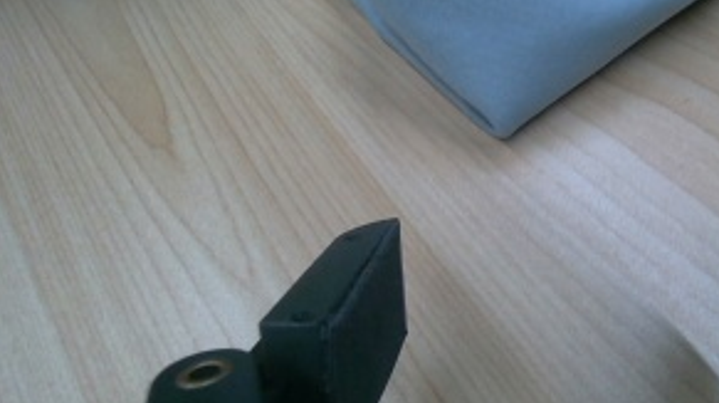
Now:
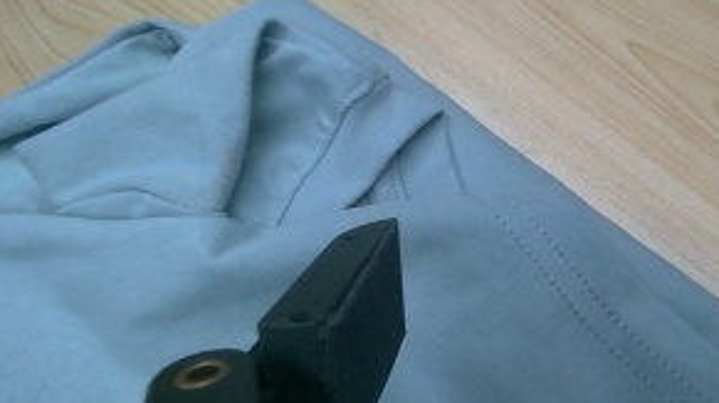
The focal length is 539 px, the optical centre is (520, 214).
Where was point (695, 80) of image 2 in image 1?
out of view
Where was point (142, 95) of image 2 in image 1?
out of view
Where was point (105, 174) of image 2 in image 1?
out of view
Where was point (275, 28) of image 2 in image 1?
out of view
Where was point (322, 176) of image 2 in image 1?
out of view
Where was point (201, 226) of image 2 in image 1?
out of view
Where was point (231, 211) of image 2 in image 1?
out of view
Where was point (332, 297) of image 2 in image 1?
on the gripper
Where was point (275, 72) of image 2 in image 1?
out of view
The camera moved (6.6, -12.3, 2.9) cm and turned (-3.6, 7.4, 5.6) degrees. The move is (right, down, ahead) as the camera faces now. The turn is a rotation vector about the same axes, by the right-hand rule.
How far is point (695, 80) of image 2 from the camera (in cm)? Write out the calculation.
Match in image 1: out of view, so can't triangulate
Depth by eye ~ 19.3 cm
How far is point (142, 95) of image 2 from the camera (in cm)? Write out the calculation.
Match in image 1: out of view, so can't triangulate
Depth by eye ~ 13.9 cm
